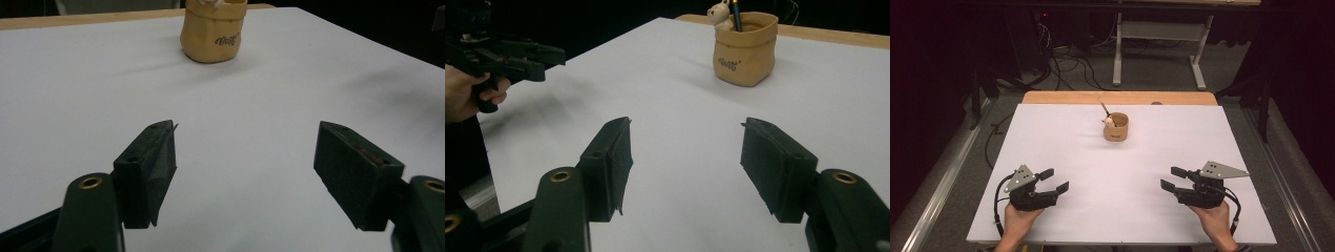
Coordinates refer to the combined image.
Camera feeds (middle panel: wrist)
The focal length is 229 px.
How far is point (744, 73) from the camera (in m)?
0.300
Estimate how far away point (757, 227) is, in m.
0.177
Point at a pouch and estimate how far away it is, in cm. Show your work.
Location: (745, 48)
Edges: (715, 46), (773, 50)
Apparent size = √((773 - 715)² + (50 - 46)²) = 58 px
Real size ≈ 7.5 cm
Distance = focal length · real size / apparent size = 229 · 7.5 / 58 = 29.6 cm
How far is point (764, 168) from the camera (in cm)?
8.4
